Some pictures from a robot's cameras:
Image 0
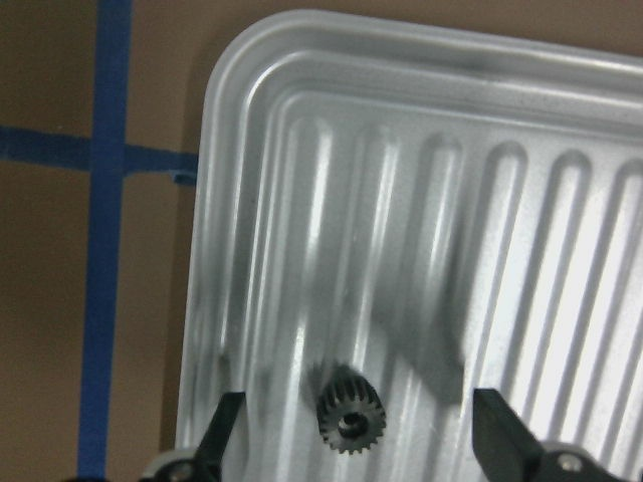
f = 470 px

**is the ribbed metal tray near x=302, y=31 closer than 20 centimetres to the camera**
Yes

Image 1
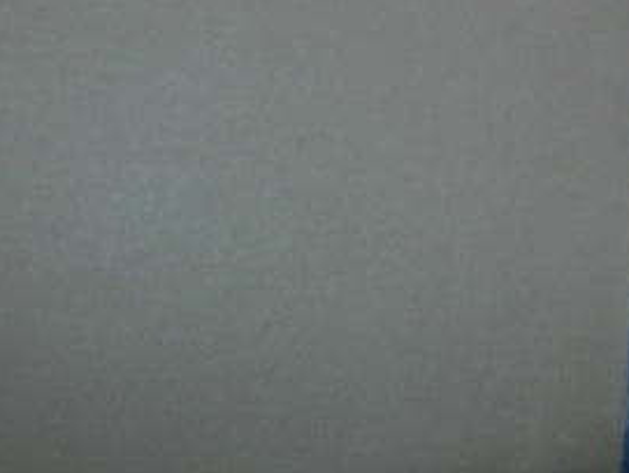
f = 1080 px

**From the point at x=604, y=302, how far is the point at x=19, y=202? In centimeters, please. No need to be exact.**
8 centimetres

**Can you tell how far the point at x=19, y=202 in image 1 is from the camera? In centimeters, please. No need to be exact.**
15 centimetres

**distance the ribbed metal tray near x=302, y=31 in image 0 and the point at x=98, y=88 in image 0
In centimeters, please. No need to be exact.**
6 centimetres

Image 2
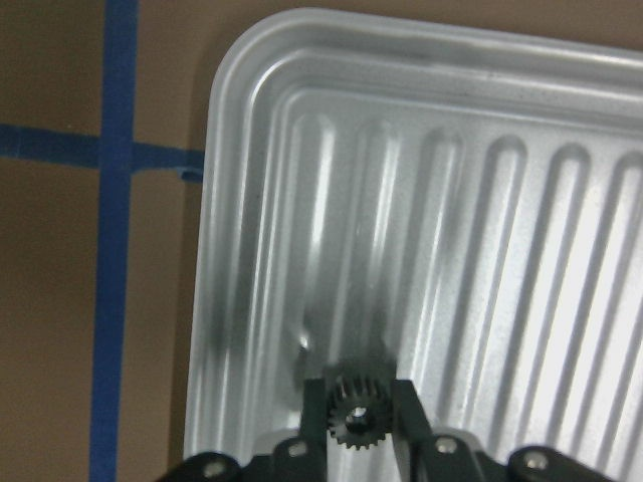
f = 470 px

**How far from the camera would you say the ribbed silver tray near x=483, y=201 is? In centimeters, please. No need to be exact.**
15 centimetres

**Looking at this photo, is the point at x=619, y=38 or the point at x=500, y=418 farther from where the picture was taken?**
The point at x=500, y=418

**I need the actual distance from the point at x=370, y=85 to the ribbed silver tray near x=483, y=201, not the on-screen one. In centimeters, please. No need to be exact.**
5 centimetres

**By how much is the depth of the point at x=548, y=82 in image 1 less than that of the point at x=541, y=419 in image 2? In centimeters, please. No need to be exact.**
2 centimetres

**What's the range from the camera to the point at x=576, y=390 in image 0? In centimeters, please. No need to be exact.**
16 centimetres

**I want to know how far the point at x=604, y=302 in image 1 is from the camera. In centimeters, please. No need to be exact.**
14 centimetres

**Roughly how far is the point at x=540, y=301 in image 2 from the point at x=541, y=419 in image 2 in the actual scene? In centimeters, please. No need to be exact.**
4 centimetres

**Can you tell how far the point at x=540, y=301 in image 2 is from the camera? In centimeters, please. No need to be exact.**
16 centimetres

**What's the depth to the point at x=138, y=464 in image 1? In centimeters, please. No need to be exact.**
16 centimetres

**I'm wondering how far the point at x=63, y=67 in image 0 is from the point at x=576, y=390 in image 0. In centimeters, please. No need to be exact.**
19 centimetres

